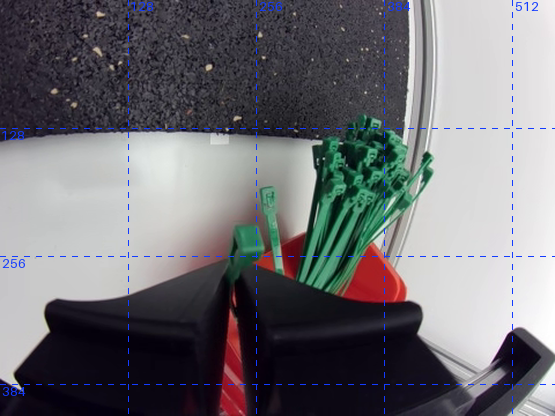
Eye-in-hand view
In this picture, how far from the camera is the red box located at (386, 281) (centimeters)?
Roughly 20.1 centimetres.
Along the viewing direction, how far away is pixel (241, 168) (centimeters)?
I'd estimate 18.9 centimetres.
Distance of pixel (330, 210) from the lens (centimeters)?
That's 14.3 centimetres.
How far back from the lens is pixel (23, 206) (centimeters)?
I'd say 9.1 centimetres.
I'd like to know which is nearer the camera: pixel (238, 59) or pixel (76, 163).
Closer: pixel (76, 163)
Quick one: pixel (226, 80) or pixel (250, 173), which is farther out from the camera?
Pixel (250, 173) is further.
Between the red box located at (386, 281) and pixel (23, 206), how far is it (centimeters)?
Close to 25.8 centimetres.
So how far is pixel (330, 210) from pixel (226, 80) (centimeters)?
roughly 9.8 centimetres
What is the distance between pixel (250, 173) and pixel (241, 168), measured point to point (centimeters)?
Looks like 1.1 centimetres.
